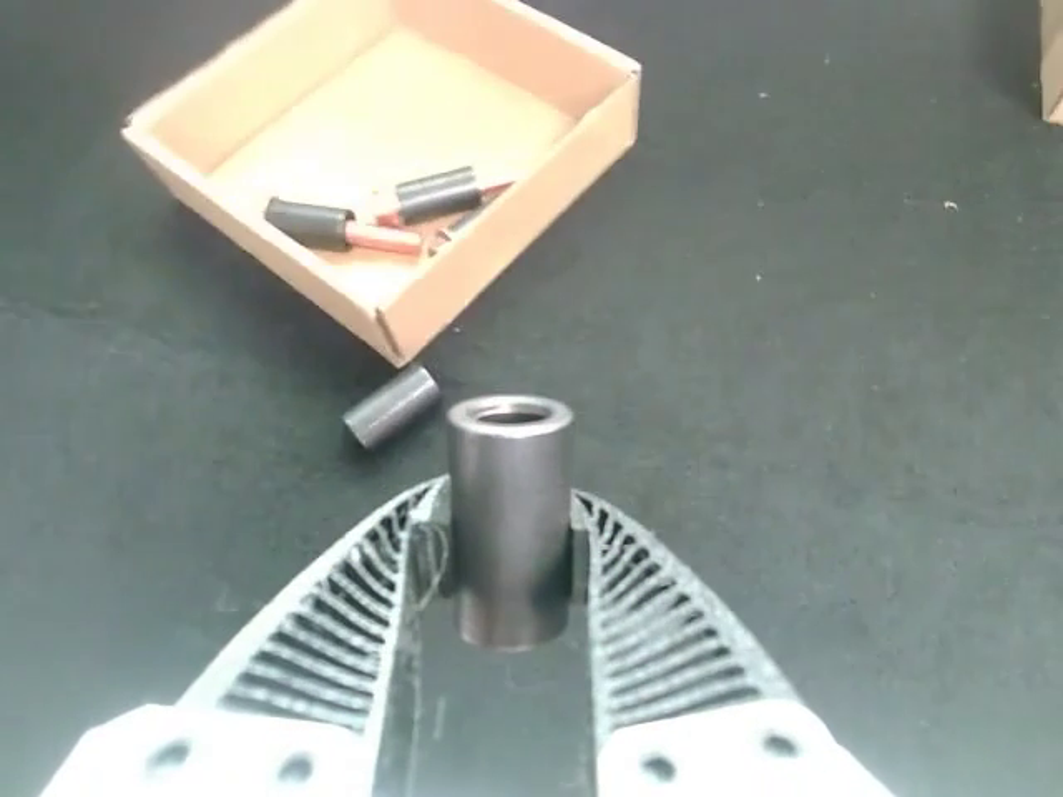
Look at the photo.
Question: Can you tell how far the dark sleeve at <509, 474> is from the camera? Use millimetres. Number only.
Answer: 110

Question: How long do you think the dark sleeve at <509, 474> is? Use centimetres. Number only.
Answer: 4.0

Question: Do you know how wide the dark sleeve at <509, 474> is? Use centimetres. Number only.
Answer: 1.8

